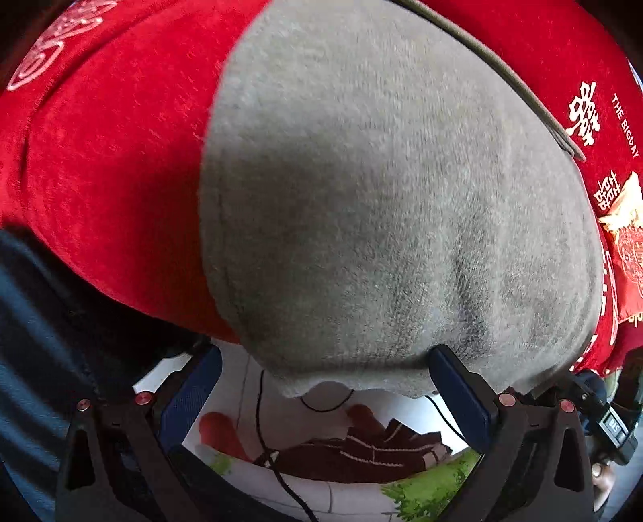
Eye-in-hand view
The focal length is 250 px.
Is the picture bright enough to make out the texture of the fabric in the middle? Yes, it's lit well enough
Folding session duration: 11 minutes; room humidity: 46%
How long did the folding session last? The folding session lasted 11 minutes.
What's the straight distance from pixel (429, 290) over to pixel (447, 330)? [m] 0.025 metres
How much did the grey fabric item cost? Can't tell from the photo
Does the camera see pixel (500, 334) from a shorter distance than pixel (381, 137)? Reply YES or NO. NO
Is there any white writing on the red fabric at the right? Yes, there is
